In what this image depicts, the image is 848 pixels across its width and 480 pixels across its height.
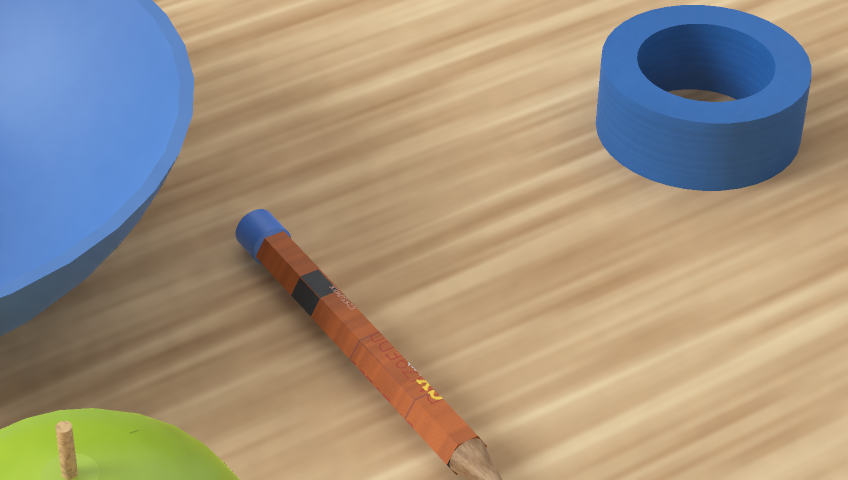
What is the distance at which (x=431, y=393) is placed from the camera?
0.404 meters

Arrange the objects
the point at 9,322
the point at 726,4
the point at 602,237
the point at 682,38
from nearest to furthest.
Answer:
the point at 9,322 < the point at 602,237 < the point at 682,38 < the point at 726,4

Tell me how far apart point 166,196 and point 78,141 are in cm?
2.3

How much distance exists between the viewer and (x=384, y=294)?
0.440 m

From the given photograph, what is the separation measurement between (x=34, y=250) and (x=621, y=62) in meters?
0.140

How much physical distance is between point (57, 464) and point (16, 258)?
0.129 metres

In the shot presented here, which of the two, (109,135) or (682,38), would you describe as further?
(682,38)

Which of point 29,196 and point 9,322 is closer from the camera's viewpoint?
point 9,322

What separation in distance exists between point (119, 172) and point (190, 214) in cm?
2.4

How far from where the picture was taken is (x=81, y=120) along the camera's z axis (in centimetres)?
46.1

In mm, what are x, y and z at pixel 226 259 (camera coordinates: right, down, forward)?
(-43, 4, 449)

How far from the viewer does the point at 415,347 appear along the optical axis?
428 millimetres

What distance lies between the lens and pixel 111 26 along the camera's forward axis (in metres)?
0.460

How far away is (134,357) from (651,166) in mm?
128

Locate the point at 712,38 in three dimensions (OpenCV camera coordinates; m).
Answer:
(0.069, -0.048, 0.492)

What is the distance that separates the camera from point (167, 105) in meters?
0.434

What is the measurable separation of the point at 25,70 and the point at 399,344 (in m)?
0.115

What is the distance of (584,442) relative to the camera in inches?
16.02

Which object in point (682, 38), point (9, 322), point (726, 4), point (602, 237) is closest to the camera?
point (9, 322)

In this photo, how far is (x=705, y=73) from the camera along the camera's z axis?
498 mm

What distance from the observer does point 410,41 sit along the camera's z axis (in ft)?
1.691

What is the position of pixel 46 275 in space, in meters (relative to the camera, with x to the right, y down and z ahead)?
(-0.070, 0.007, 0.381)
